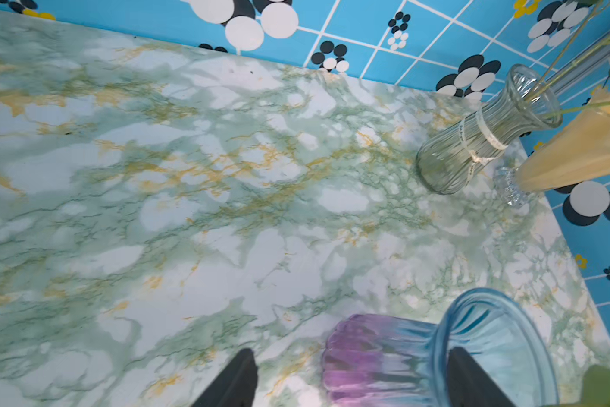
### Should you shift left or right to be lined up with the vase at (457, 152)?
[A] left
[B] right
[B] right

### If we only count the gripper's forward direction, how far is the vase at (457, 152) from the fingertips?
[A] 38.6 cm
[B] 82.6 cm
[C] 18.0 cm
[A] 38.6 cm

